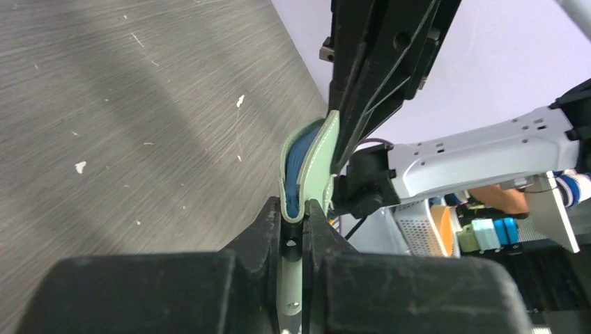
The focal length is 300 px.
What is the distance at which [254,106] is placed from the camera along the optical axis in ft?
1.485

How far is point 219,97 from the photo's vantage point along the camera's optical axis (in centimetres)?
39.0

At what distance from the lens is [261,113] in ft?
1.505

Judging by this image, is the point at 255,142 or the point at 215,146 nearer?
the point at 215,146

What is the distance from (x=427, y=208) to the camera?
61.6cm

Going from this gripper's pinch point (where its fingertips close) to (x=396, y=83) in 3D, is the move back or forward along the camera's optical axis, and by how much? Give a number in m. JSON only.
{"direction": "forward", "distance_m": 0.041}

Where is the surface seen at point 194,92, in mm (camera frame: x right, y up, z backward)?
(-119, 91, -356)

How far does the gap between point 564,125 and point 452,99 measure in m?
0.339

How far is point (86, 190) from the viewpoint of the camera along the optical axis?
9.04 inches

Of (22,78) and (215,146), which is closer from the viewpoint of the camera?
(22,78)

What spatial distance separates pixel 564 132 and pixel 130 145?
0.439m

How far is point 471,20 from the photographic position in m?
0.550

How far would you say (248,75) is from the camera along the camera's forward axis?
46.1 centimetres

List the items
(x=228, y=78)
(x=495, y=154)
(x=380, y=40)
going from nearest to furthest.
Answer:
1. (x=380, y=40)
2. (x=495, y=154)
3. (x=228, y=78)

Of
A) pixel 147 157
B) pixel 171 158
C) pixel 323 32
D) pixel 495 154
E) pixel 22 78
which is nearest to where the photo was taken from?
pixel 22 78

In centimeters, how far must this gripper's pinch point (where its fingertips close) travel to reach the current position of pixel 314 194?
1.3

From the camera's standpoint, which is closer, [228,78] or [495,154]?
[495,154]

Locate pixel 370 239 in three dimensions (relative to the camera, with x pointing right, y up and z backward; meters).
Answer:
(0.150, -0.141, -0.601)

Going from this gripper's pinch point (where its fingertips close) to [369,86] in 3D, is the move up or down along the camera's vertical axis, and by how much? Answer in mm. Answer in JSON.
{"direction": "up", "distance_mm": 63}

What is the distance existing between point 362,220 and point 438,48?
328 millimetres

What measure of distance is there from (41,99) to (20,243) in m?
0.106

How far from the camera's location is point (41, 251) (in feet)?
0.649

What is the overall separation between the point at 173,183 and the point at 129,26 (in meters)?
0.168

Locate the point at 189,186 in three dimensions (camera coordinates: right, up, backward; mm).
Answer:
(-110, -18, -312)

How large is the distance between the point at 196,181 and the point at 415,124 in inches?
21.63

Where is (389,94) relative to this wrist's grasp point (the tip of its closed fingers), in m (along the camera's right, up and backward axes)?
(0.061, 0.064, -0.039)

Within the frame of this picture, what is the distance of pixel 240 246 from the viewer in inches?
3.45
